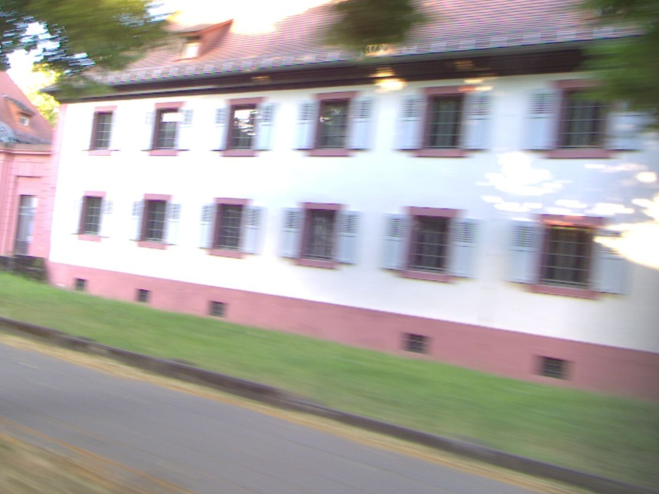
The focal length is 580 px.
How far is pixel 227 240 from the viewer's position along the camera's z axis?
1776 cm

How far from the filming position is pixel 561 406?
829cm

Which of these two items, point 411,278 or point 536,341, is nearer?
point 536,341

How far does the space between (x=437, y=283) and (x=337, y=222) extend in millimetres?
4813

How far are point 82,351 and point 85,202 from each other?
14.5 meters

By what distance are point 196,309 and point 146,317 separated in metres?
5.22

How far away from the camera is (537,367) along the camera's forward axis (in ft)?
44.0

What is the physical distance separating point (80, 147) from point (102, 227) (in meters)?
3.22

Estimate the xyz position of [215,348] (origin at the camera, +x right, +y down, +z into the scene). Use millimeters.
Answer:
(-1909, 1623, 9445)

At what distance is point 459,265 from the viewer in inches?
566

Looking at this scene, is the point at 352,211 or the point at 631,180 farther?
the point at 352,211

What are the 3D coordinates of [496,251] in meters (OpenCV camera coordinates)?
(3.90, 0.12, 14.12)

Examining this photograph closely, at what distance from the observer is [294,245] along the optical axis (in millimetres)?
16341

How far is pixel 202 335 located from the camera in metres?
11.0

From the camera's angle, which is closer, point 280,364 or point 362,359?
point 280,364

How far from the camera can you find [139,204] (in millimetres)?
19085

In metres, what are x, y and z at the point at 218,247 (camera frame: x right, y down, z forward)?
(-3.44, 0.01, 17.73)

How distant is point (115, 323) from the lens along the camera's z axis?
10.7 metres

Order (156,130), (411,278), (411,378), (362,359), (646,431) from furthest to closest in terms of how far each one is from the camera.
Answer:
(156,130)
(411,278)
(362,359)
(411,378)
(646,431)

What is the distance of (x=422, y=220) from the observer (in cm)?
1515

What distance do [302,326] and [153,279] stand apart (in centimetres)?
572

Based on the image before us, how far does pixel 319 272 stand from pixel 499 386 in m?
7.21

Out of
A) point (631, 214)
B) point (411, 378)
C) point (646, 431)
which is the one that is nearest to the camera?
point (646, 431)
